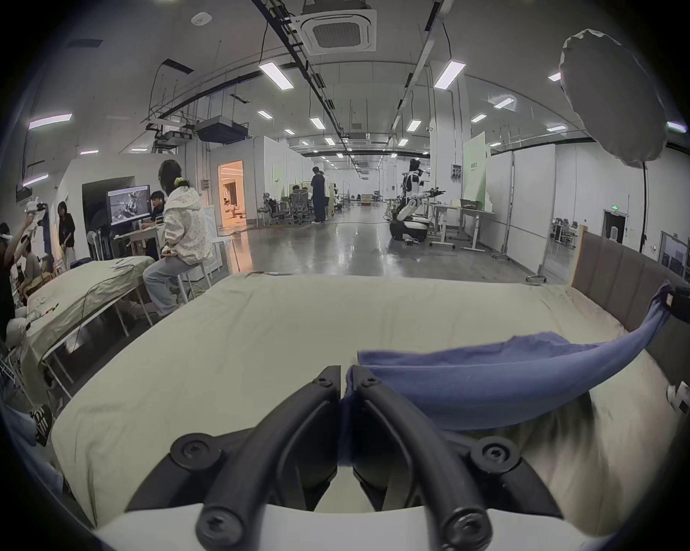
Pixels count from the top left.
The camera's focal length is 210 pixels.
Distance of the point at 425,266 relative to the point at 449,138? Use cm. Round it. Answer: Around 469 cm, point to point.
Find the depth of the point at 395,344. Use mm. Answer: 495 mm.
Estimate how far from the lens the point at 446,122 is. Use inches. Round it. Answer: That's 175 in.
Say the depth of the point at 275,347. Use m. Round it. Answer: Its depth is about 0.49 m.
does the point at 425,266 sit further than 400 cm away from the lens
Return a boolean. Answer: false
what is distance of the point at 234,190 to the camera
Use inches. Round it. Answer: Roughly 265 in.
